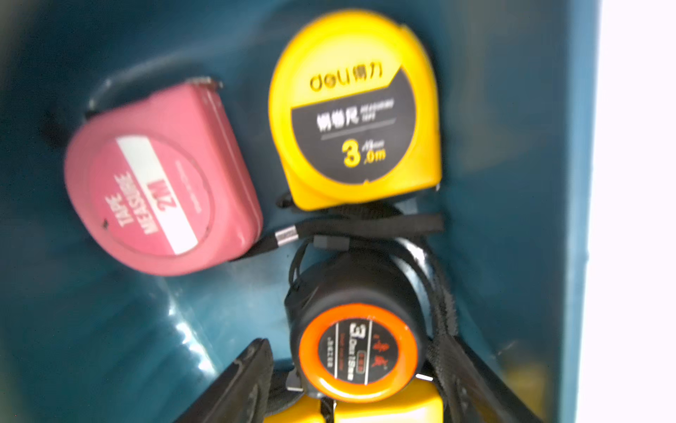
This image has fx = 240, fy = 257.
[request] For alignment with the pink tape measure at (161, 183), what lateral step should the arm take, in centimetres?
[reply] 6.0 left
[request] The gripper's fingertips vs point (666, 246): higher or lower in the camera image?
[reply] Lower.
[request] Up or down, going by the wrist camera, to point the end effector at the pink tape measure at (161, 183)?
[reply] up
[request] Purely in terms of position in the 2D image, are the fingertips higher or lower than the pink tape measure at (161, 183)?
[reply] Lower.
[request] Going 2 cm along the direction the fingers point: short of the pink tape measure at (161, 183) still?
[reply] No.
